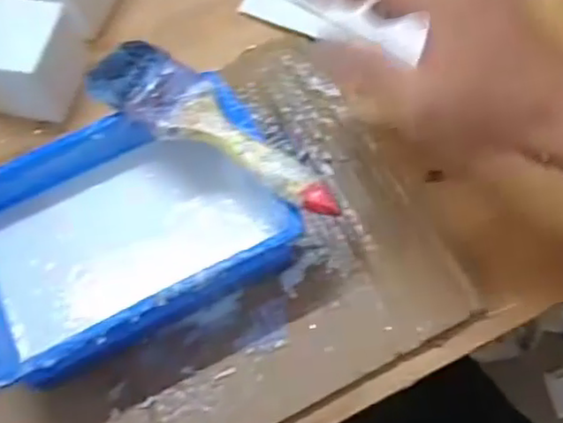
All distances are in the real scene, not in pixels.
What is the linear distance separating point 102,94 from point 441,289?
25.2 centimetres

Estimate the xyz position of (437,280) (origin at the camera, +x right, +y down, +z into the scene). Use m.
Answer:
(0.103, 0.045, 0.442)

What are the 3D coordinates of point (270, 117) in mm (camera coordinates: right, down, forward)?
(-9, -71, 504)

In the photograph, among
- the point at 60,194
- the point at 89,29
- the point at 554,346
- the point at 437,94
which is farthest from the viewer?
the point at 554,346

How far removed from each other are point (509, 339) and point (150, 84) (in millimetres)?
945

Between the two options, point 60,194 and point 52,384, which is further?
point 60,194

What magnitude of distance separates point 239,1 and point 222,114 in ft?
0.592

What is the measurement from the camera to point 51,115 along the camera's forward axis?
0.506m

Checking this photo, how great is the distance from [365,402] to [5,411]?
0.227m

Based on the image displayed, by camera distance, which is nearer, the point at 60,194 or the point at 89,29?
the point at 60,194

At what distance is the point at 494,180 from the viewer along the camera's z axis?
457 millimetres

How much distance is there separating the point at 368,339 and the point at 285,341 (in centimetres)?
5.4

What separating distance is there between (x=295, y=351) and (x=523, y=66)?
220mm

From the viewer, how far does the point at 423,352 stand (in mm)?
427

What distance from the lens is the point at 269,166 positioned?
39.6 centimetres

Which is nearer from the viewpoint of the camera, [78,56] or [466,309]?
[466,309]

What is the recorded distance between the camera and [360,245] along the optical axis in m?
0.456

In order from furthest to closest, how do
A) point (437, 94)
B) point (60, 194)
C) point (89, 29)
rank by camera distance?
1. point (89, 29)
2. point (60, 194)
3. point (437, 94)

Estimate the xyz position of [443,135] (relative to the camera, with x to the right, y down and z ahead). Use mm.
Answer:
(82, -38, 335)

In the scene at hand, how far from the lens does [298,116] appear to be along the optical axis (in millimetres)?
498

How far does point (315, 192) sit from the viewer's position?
39.0 centimetres

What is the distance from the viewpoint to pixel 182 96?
422mm

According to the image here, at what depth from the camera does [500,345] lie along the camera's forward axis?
117.9 centimetres
